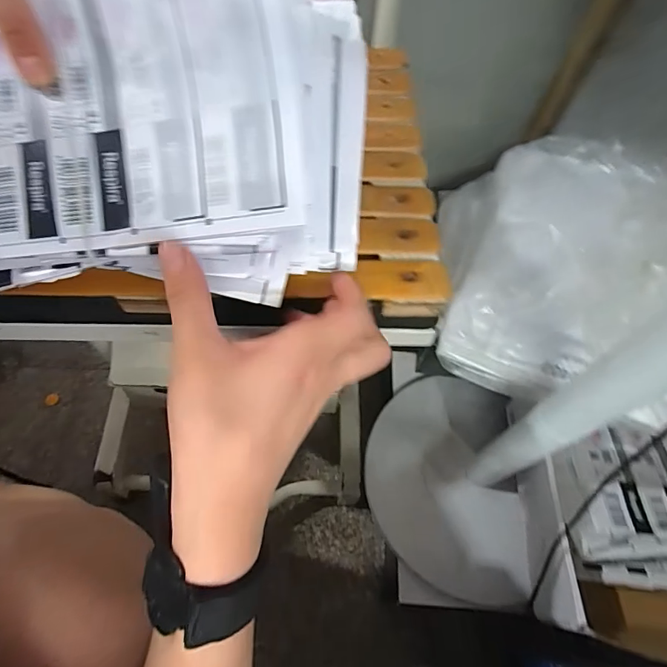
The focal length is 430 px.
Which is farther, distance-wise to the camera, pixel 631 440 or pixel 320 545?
pixel 320 545

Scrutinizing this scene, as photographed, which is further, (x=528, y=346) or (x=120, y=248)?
(x=528, y=346)

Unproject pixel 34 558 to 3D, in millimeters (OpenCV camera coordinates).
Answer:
(-205, 152, 291)

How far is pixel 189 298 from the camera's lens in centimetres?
20.4

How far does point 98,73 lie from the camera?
223 mm

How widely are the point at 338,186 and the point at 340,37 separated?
0.085 m

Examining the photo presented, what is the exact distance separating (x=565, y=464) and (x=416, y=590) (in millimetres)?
234

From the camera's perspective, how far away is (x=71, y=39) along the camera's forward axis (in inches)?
8.57

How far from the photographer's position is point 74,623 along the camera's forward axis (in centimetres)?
26.8

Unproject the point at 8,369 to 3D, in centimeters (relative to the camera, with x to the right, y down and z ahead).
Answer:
(-60.8, 6.4, 77.7)

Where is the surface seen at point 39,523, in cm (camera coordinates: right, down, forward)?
(-22.2, 14.1, 32.0)

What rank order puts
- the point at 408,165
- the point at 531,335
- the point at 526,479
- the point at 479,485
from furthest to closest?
1. the point at 479,485
2. the point at 526,479
3. the point at 531,335
4. the point at 408,165

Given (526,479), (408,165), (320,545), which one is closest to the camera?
(408,165)

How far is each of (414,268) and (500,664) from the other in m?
0.560

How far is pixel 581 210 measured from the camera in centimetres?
42.7

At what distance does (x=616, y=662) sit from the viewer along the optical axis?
512 millimetres

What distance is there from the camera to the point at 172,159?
22.4 cm

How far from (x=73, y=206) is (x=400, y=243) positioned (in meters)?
0.204

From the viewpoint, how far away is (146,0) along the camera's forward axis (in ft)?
0.680

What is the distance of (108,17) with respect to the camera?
0.213 meters

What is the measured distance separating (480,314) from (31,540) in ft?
1.373

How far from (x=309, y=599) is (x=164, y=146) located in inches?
25.87
